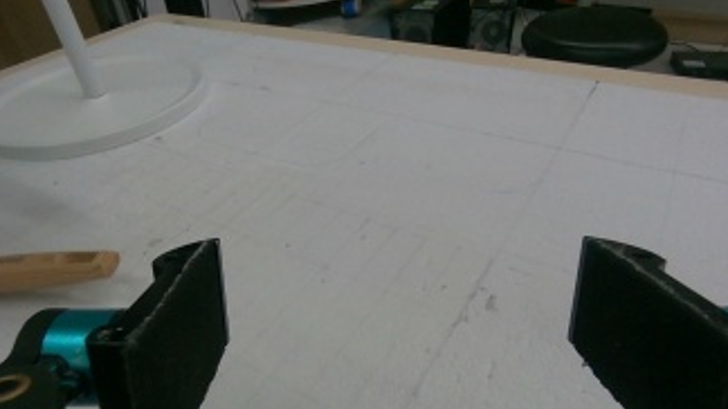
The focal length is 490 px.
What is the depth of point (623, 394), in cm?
8.6
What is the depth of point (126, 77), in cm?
49.4
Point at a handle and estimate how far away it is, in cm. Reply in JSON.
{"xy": [3, 275], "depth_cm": 25.2}
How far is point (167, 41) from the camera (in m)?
0.618
